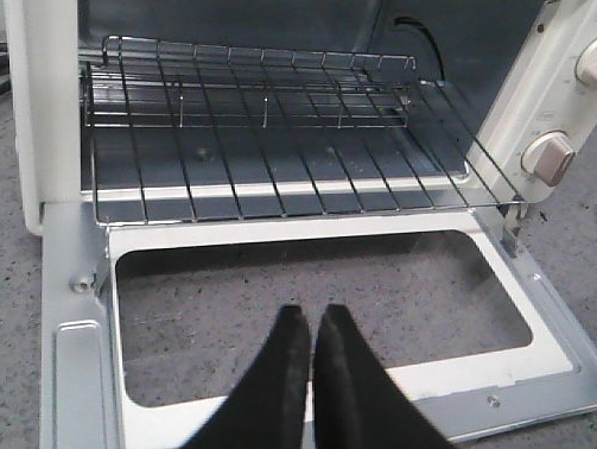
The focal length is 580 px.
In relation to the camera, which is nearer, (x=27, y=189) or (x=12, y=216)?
(x=27, y=189)

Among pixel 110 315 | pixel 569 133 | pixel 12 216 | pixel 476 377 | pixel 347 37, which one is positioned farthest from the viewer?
pixel 347 37

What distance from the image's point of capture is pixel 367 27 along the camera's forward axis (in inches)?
20.37

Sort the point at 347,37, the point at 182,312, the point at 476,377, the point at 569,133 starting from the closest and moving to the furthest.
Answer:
1. the point at 476,377
2. the point at 182,312
3. the point at 569,133
4. the point at 347,37

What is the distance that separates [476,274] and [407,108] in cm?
18.0

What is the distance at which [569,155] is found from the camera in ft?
1.269

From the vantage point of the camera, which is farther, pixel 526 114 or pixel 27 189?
pixel 526 114

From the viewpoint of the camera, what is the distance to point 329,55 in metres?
0.516

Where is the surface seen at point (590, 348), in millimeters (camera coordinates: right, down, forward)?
(165, 69, 334)

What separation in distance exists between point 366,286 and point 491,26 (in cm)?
20.4

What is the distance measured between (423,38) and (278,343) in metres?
0.435

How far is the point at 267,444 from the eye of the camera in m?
0.070

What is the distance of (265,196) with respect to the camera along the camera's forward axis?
14.26 inches

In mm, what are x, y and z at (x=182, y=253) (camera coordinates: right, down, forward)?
(-72, 18, 367)

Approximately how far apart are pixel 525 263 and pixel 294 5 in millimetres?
273

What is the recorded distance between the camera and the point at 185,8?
0.439m

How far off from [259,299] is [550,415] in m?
0.166

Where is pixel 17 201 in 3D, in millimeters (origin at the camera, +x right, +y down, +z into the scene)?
(-175, -15, 374)

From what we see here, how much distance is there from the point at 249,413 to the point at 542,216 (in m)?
0.456

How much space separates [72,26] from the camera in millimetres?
252

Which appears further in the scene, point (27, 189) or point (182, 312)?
point (182, 312)

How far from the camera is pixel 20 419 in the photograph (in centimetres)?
27.9

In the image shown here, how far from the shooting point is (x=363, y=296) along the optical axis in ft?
1.220
